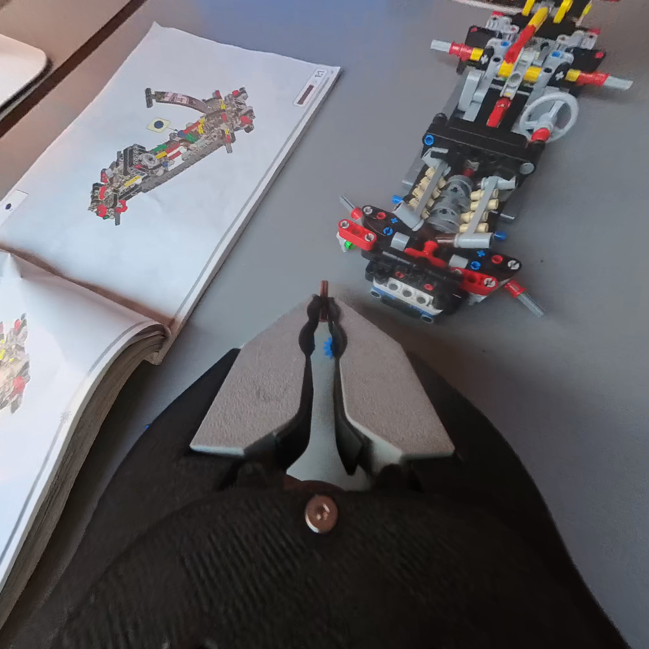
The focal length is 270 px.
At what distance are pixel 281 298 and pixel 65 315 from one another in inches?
4.53

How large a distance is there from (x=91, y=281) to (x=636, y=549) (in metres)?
0.323

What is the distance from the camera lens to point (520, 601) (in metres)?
0.040

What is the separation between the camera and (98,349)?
0.133 meters

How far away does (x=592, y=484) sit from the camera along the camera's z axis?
0.418 ft

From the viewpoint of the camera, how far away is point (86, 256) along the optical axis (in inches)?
7.38

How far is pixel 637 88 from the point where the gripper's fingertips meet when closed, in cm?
27.9

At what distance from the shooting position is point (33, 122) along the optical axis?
24.4 centimetres

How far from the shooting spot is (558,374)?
0.470 feet

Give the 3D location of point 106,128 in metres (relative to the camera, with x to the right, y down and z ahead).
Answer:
(-0.182, -0.164, 0.228)

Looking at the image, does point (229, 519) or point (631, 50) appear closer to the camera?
point (229, 519)

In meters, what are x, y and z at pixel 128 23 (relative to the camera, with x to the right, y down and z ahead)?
(-0.202, -0.310, 0.281)

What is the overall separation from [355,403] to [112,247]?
0.205m

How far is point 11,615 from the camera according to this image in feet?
0.426

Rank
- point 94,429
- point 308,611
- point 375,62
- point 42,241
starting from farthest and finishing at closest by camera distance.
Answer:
1. point 375,62
2. point 42,241
3. point 94,429
4. point 308,611

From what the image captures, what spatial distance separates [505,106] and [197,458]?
24.3cm

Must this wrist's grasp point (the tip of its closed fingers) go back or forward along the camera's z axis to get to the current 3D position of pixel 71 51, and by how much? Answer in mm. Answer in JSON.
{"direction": "forward", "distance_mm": 122}

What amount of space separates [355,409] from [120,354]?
130 millimetres

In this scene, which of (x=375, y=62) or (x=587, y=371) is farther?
(x=375, y=62)

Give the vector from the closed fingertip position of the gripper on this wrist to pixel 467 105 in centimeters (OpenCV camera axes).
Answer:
(10.2, -14.1, 4.2)

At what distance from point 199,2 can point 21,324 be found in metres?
0.360

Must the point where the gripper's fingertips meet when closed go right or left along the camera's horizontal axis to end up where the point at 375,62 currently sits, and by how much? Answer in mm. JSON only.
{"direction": "right", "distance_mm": 43}

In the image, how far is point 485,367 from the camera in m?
0.147

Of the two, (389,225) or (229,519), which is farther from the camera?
(389,225)

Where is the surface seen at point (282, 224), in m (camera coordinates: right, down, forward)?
(-0.029, -0.069, 0.189)

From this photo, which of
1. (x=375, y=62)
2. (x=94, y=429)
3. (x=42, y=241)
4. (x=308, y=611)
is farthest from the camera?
(x=375, y=62)

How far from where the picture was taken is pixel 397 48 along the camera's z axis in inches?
9.18
